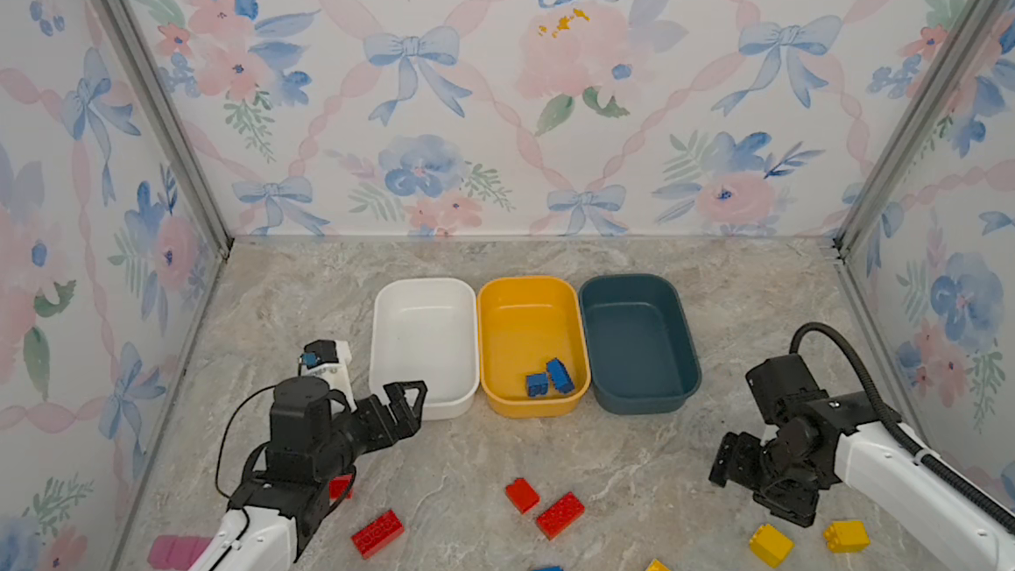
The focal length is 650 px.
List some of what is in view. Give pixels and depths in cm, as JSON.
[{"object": "blue lego brick tilted", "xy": [561, 380], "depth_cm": 100.2}, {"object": "yellow plastic container", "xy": [532, 348], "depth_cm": 106.0}, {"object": "dark teal plastic container", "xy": [643, 353], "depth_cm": 106.6}, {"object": "white plastic container", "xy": [412, 319], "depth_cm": 114.2}, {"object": "yellow lego brick", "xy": [842, 535], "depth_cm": 85.4}, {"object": "small red lego brick", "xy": [521, 492], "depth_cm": 91.6}]
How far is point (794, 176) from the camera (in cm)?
116.0
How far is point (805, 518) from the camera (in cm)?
76.8
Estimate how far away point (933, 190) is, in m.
1.033
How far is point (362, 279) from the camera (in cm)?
117.6
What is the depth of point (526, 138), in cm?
110.3
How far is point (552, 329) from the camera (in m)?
1.094
